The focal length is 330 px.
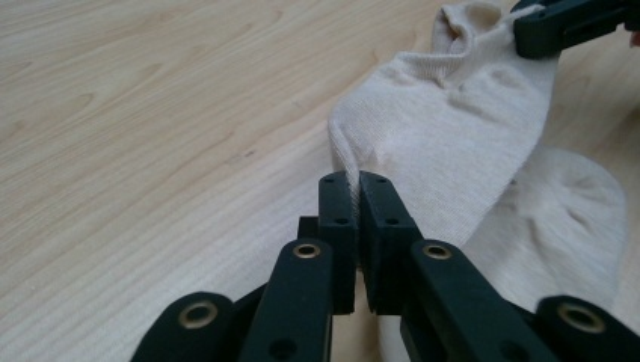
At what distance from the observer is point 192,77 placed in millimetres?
234

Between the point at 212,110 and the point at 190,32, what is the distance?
0.10m

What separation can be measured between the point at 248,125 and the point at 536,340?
7.38 inches

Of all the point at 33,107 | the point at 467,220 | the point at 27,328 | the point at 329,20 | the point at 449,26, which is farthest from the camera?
the point at 329,20

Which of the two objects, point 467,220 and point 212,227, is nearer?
point 467,220

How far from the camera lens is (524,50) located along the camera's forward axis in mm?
169

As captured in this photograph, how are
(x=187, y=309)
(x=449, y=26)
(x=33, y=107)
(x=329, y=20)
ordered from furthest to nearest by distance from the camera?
(x=329, y=20) > (x=33, y=107) > (x=449, y=26) > (x=187, y=309)

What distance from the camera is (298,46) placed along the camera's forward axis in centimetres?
26.2

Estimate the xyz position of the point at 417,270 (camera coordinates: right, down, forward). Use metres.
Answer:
(0.020, 0.018, 0.067)

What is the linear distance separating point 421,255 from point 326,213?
2.6cm

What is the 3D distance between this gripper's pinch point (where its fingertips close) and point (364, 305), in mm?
59

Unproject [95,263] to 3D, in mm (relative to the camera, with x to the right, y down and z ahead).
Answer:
(-106, 39, 153)

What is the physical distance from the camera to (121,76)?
9.14 inches

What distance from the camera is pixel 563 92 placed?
0.24 m

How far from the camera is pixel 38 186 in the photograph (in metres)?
0.18

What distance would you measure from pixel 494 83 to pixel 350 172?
102mm

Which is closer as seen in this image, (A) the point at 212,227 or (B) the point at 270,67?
(A) the point at 212,227

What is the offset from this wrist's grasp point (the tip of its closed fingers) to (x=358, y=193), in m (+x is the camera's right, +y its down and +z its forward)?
(0.003, -0.003, -0.007)

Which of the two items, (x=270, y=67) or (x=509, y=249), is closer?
(x=509, y=249)

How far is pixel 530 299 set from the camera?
0.14 m

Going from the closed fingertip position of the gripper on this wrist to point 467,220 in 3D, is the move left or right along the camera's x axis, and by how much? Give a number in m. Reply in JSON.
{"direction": "right", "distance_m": 0.035}

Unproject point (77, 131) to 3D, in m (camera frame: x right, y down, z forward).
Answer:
(-0.149, -0.030, 0.200)

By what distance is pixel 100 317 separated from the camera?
13.9 cm

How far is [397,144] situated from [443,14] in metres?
0.09

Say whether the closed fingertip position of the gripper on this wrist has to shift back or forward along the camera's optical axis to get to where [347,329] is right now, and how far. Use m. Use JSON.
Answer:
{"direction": "forward", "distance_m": 0.027}

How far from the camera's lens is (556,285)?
148 millimetres
